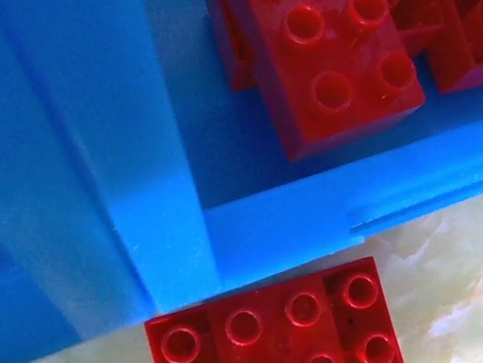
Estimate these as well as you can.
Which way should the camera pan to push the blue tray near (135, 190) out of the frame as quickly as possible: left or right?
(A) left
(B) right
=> B
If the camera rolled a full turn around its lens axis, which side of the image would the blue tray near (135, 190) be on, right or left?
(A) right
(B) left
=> B
